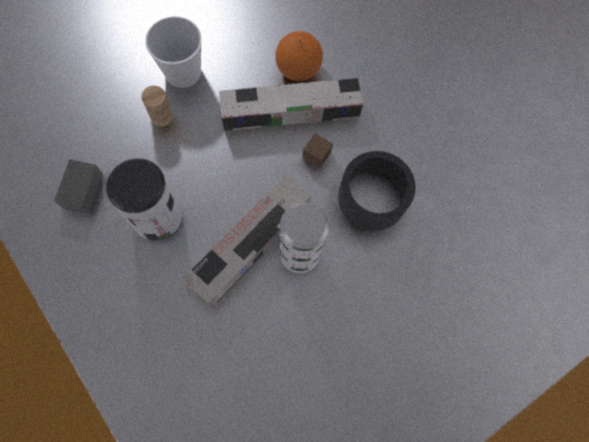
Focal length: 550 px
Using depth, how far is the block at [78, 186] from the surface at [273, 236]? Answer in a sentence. The real-world distance between the block at [78, 186] and the surface at [273, 236] is approximately 0.261 m.
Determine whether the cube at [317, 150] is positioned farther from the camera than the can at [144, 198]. yes
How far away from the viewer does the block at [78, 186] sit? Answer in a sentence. The block at [78, 186] is at a depth of 0.711 m.
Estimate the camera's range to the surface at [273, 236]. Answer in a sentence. The camera is separated from the surface at [273, 236] by 0.693 m.
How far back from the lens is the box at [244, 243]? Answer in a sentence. The box at [244, 243] sits 0.687 m from the camera.
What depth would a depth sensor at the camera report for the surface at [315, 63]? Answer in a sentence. The photo places the surface at [315, 63] at a depth of 0.758 m.
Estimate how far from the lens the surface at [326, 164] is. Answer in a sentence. The scene depth at the surface at [326, 164] is 0.764 m.
